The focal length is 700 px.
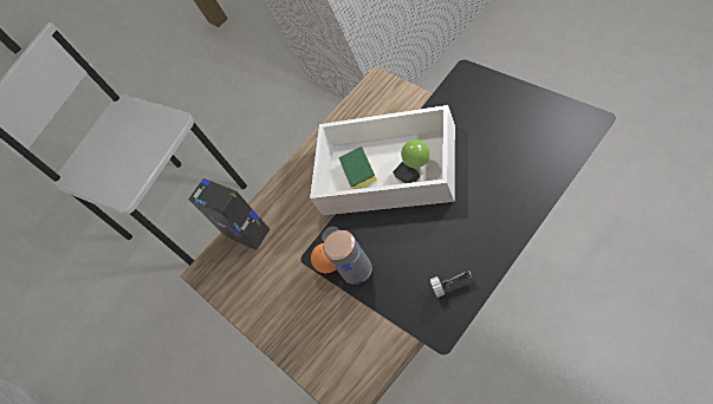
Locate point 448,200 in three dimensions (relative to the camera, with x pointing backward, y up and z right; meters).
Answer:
(-1.473, 0.004, 0.195)

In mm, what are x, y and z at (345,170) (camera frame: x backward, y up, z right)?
(-1576, 71, -24)

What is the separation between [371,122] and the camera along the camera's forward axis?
1.57 metres

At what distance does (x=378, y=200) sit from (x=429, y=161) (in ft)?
0.50

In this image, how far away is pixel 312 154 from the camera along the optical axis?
1.67m

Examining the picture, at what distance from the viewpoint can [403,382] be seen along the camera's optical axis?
7.301 ft

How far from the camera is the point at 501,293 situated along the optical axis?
2.27 metres

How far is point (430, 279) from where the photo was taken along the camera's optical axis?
1363 millimetres

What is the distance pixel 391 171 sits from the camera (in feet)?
5.14

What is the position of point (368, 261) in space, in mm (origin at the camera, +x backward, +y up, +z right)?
(-1432, -123, 24)

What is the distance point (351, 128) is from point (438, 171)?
22.7 centimetres

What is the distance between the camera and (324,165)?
1588 mm

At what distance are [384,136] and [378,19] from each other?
1.04 metres

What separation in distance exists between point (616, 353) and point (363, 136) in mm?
1060

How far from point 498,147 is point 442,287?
0.35m

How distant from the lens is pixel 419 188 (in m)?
1.44

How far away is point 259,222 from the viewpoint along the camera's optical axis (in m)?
1.56

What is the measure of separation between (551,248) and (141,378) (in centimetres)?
153.6
